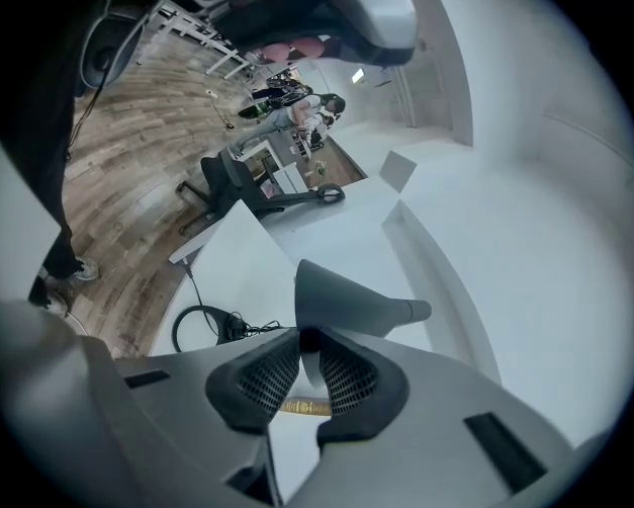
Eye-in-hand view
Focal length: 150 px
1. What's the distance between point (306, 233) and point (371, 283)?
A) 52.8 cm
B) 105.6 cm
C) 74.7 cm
A) 52.8 cm
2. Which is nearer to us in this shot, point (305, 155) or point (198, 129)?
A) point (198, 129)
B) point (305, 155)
A) point (198, 129)
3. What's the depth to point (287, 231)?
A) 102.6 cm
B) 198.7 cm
A) 102.6 cm
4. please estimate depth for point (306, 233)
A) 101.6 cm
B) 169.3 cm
A) 101.6 cm
